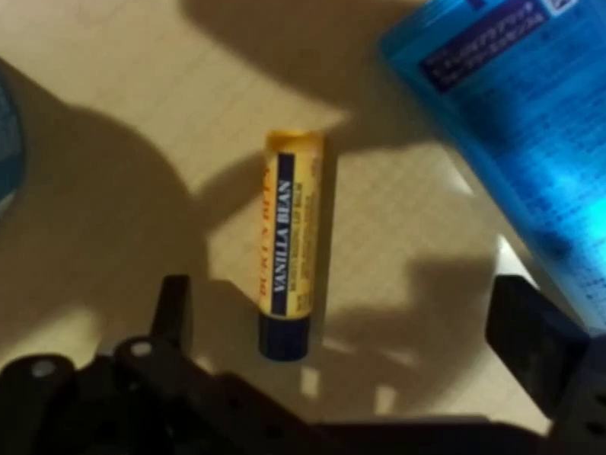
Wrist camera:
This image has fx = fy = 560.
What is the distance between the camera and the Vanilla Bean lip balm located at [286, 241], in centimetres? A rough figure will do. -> roughly 15 cm
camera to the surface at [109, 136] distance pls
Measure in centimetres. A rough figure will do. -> roughly 16 cm
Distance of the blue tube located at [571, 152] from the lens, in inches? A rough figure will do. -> roughly 6 in
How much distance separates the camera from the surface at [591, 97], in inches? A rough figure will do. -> roughly 6 in
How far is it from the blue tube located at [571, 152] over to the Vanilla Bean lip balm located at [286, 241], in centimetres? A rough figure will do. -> roughly 8 cm
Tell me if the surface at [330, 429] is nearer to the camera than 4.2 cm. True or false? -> false
